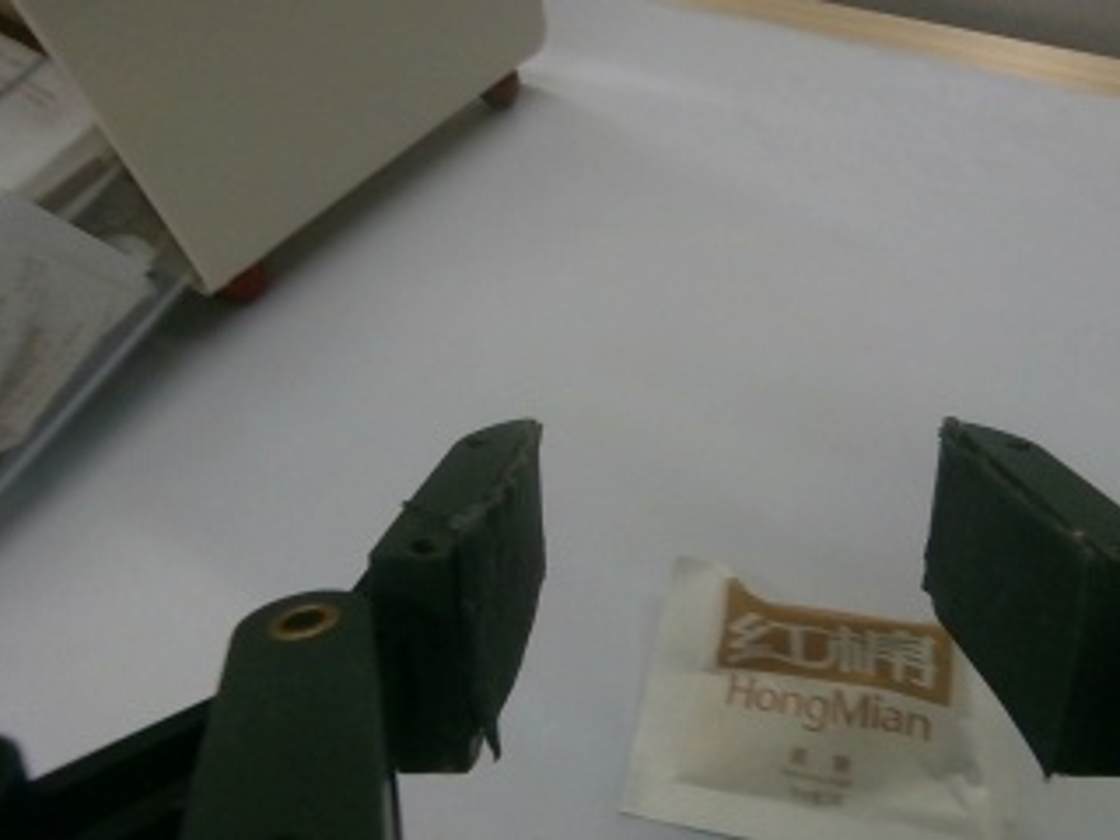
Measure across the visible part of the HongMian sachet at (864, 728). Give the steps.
Real size ≈ 6.7 cm
Opposite edges: (644, 684), (984, 752)
Size in pixels = √((984 − 644)² + (752 − 684)²) = 347 px
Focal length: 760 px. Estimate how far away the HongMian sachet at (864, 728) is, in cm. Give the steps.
Distance from the camera = focal length × real size / size in pixels = 760 × 6.7 / 347 = 14.7 cm
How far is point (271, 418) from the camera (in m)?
0.200
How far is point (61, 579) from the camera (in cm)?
17.3
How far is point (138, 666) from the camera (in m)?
0.160
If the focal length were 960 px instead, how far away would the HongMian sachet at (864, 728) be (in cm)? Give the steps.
Distance from the camera = focal length × real size / size in pixels = 960 × 6.7 / 347 = 18.5 cm
